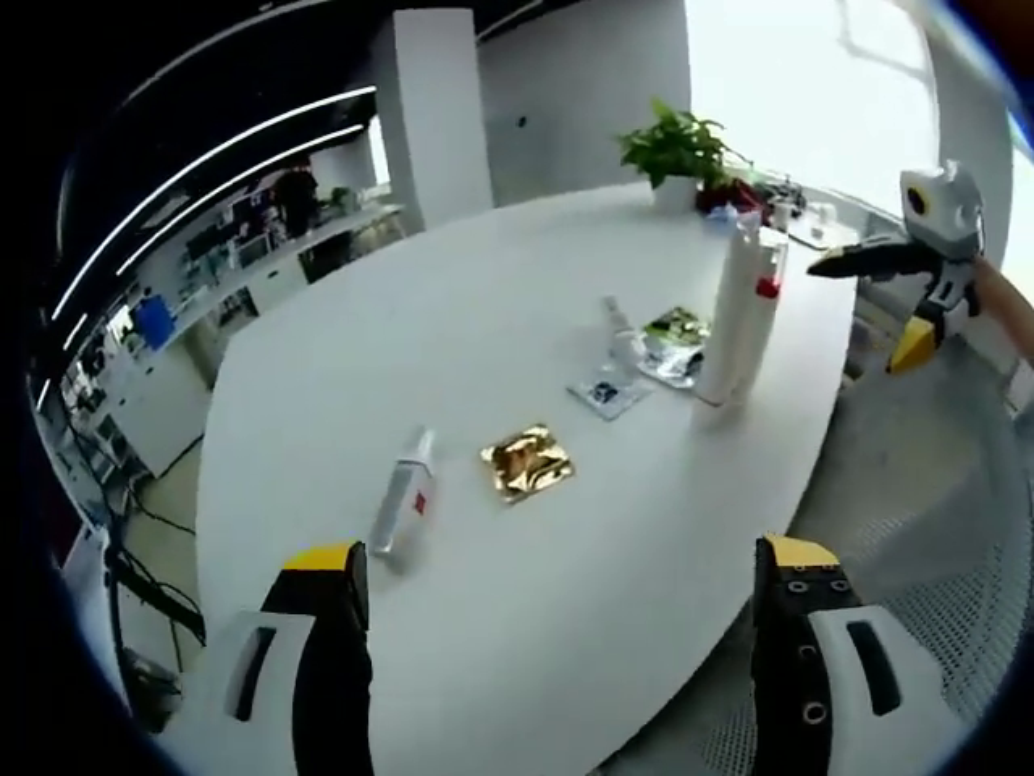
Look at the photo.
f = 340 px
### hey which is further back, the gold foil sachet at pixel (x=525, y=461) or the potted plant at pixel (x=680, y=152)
My answer is the potted plant.

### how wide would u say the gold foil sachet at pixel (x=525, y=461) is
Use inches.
Looks like 2.5in.

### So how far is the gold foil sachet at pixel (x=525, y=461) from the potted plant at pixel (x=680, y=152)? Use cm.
About 93.5cm, straight-line.

